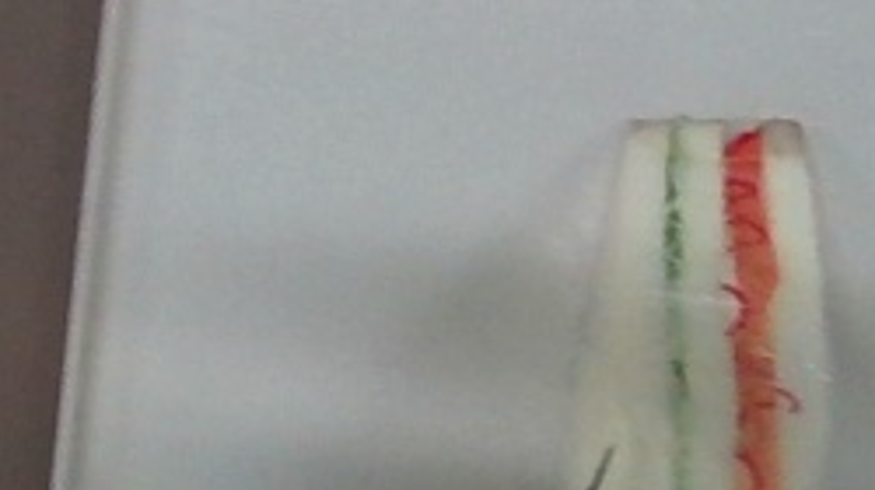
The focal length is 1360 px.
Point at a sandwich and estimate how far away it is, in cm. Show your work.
Location: (708, 383)
Edges: (574, 386), (826, 400)
Apparent span = √((826 − 574)² + (400 − 386)²) = 252 px
Real span ≈ 6.9 cm
Distance = focal length × real span ÷ apparent span = 1360 × 6.9 ÷ 252 = 37.2 cm
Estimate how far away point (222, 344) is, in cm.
40.3
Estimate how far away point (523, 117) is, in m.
0.383
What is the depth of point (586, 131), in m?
0.381
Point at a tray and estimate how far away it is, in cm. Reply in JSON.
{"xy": [365, 145], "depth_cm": 38.9}
